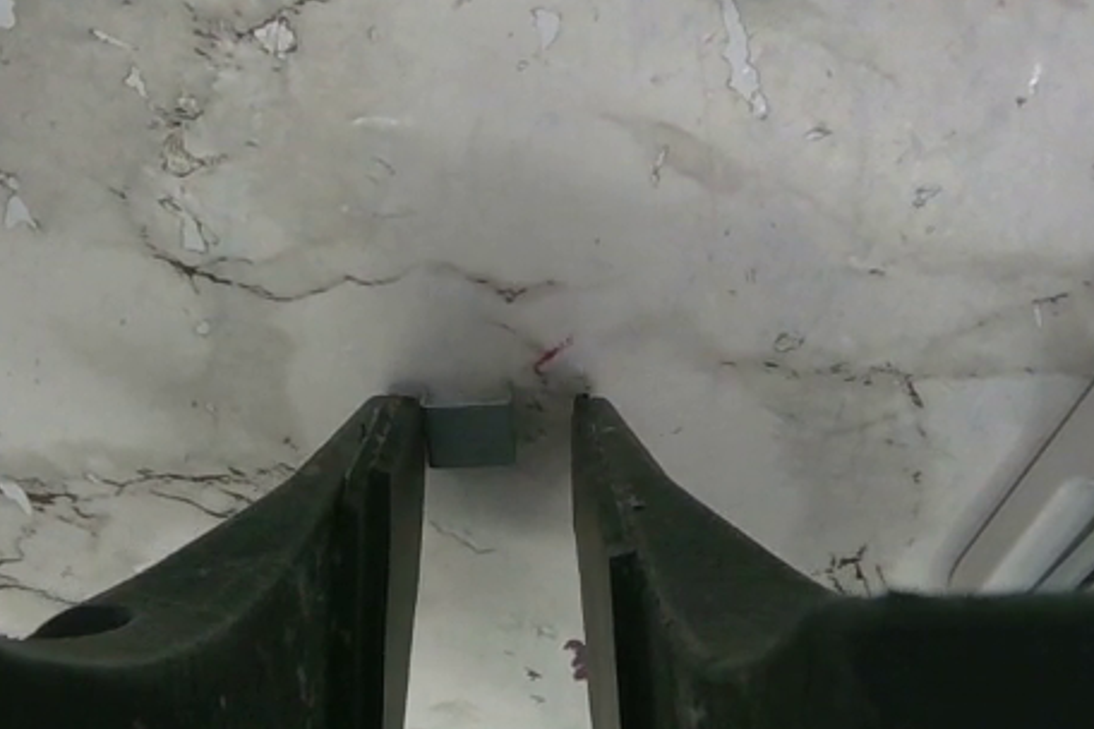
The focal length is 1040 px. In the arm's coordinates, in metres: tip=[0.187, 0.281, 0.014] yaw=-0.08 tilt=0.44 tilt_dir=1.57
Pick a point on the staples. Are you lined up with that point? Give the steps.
Staples: at (469, 432)
Where the gripper would land: (495, 417)
Offset right in the picture ~ -0.004 m
Offset up in the picture ~ -0.002 m
Picture right, in the arm's axes = (cos(yaw), sin(yaw)) = (cos(-0.08), sin(-0.08)) = (0.997, -0.080)
Picture up, in the arm's axes = (-sin(yaw), cos(yaw)) = (0.080, 0.997)
Move = offset right * picture right + offset up * picture up = -0.004 * (0.997, -0.080) + (-0.002) * (0.080, 0.997) = (-0.004, -0.002) m
New position = tip + move = (0.187, 0.281) + (-0.004, -0.002) = (0.183, 0.279) m
Distance to move = sqrt((-0.004)**2 + (-0.002)**2) = 0.004 m
Lined up (within 0.02 m)? 0.004 < 0.02, so yes
